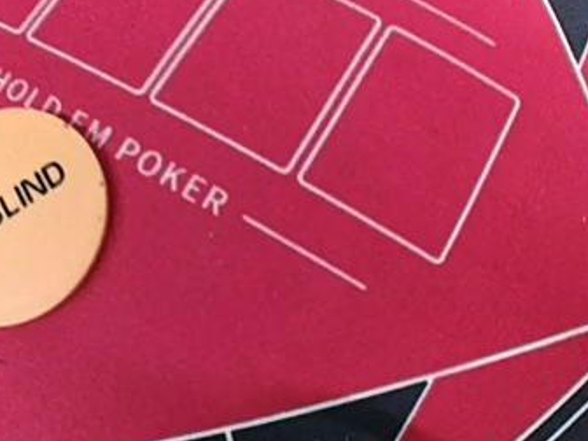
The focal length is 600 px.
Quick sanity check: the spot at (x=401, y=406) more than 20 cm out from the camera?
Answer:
No
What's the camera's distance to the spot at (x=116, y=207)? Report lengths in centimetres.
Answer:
12.1 cm
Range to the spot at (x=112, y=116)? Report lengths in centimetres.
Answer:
12.6 cm
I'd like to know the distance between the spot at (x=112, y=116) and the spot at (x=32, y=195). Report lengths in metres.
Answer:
0.025 m
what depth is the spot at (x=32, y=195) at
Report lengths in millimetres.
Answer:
118 mm
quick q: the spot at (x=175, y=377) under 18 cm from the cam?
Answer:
Yes
